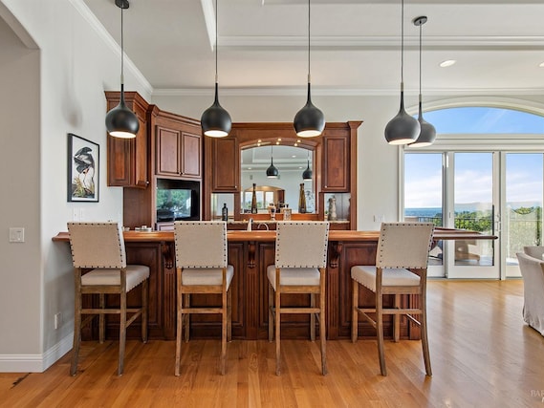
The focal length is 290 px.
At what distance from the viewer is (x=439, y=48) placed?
3.69 metres

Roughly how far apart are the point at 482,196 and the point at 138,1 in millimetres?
5638

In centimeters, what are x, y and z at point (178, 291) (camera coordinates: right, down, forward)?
(-71, 66, 216)

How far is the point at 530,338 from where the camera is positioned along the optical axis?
292cm

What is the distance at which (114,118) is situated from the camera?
2551 millimetres

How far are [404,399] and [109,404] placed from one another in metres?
1.90

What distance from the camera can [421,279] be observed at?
2307mm

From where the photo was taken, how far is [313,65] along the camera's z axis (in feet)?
13.1

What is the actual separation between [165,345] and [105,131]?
95.7 inches

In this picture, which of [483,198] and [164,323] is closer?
[164,323]

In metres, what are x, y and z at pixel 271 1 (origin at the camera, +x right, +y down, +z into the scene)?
(-0.02, -2.00, 2.89)

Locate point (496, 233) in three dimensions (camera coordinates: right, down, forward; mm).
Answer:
(3791, 502, 5158)

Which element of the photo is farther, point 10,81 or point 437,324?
point 437,324

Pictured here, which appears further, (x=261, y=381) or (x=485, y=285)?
(x=485, y=285)

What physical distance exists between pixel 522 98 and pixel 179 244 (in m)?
6.03

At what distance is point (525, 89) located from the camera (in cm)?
506

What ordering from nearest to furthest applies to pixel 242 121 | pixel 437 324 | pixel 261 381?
pixel 261 381
pixel 437 324
pixel 242 121

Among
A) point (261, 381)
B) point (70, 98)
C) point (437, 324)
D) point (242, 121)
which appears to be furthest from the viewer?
point (242, 121)

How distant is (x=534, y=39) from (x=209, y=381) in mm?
5067

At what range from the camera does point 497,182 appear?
5.10 m

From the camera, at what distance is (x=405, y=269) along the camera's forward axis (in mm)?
2595

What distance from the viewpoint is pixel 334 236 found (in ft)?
8.25

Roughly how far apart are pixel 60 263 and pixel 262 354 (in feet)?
6.14
